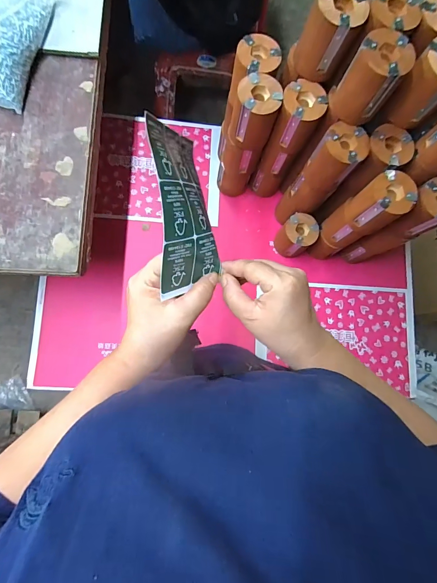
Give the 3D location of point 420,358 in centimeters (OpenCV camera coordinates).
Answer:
(76.6, 25.5, 120.7)

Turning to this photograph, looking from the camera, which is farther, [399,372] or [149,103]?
[149,103]

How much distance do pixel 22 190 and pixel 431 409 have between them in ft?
4.00

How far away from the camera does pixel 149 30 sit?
80.0 cm

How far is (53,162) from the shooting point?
1.859ft

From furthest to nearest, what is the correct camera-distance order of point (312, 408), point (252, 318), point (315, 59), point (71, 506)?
point (315, 59) → point (252, 318) → point (312, 408) → point (71, 506)

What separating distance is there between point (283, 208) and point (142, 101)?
983mm

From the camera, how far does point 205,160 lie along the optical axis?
2.771 feet

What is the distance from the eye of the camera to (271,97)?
0.56m

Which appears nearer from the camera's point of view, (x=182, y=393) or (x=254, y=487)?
(x=254, y=487)

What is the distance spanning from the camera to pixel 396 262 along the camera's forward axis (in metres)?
0.85

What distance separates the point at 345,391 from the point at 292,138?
1.742ft

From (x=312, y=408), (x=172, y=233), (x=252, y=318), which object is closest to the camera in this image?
(x=312, y=408)

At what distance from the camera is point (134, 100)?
1.37m

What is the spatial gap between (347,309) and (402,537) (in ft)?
2.39

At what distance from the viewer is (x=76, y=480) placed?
15.8cm

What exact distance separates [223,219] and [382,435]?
686 mm

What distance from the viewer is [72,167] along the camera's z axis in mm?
567

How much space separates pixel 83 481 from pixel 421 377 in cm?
124.3

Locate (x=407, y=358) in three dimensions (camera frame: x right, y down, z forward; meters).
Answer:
(0.482, 0.171, 0.810)

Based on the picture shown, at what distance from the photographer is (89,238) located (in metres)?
0.58

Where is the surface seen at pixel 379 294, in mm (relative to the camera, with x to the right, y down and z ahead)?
(420, 10, 831)

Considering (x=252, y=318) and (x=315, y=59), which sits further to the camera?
(x=315, y=59)
